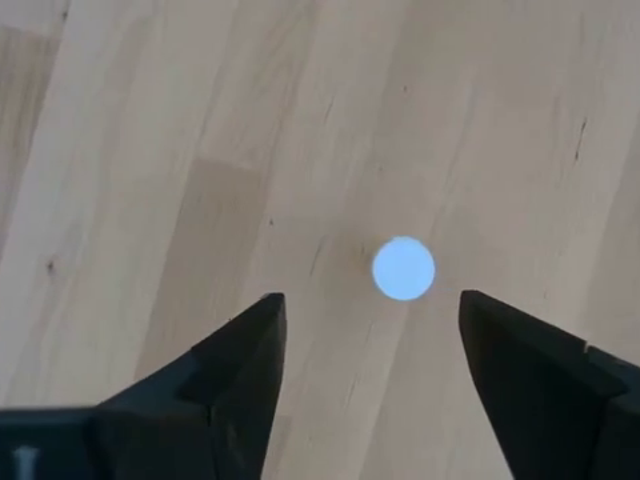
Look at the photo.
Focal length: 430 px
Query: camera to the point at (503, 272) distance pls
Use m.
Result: It's about 0.239 metres away.
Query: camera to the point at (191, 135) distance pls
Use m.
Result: It's about 0.251 metres away.
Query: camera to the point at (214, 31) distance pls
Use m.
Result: It's about 0.249 metres away.
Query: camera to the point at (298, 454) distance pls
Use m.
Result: It's about 0.250 metres away.
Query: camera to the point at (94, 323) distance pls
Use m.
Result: It's about 0.259 metres away.
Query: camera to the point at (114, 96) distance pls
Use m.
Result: It's about 0.254 metres away.
